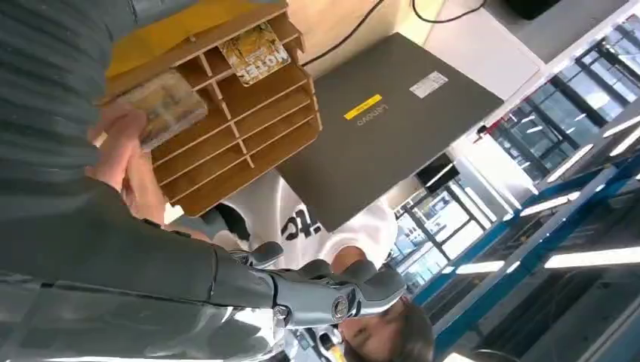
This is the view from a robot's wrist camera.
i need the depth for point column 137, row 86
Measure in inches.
10.5 inches
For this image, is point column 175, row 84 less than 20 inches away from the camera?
yes
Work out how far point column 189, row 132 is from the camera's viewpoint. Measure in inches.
13.1 inches
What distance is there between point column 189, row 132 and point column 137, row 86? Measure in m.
0.072 metres
